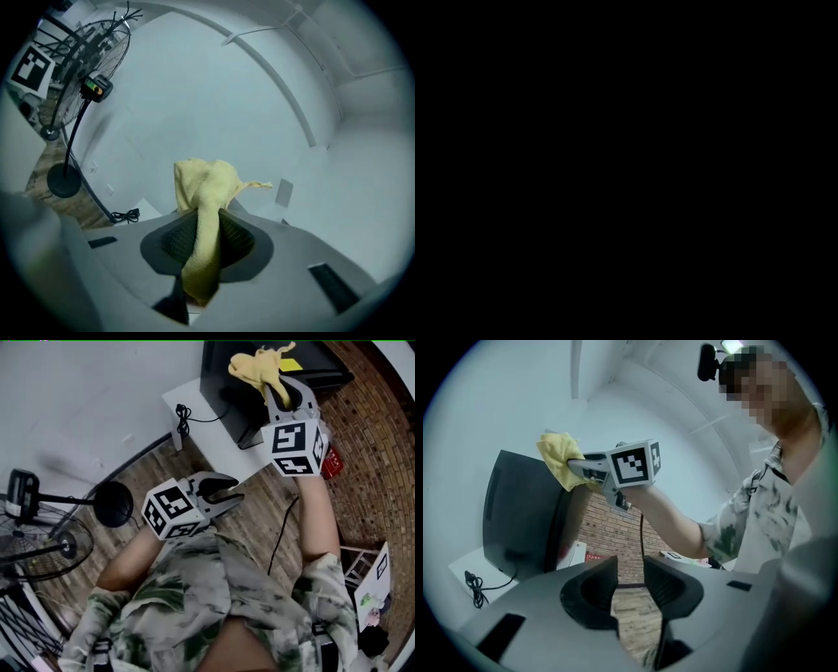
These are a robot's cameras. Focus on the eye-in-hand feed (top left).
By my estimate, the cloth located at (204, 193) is 11 cm from the camera.
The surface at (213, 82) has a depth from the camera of 59 cm.
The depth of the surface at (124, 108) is 57 cm.
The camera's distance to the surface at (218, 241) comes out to 10 cm.
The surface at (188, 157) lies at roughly 68 cm from the camera.
